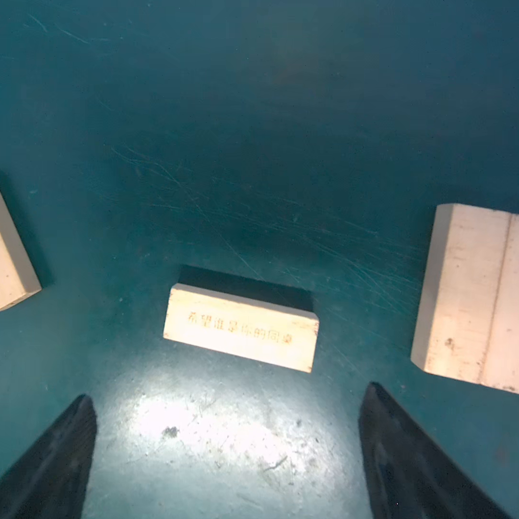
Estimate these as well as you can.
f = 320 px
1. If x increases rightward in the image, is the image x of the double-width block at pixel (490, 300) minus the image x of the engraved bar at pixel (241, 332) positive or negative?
Positive.
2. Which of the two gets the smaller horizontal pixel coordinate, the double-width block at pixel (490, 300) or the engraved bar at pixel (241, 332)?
The engraved bar.
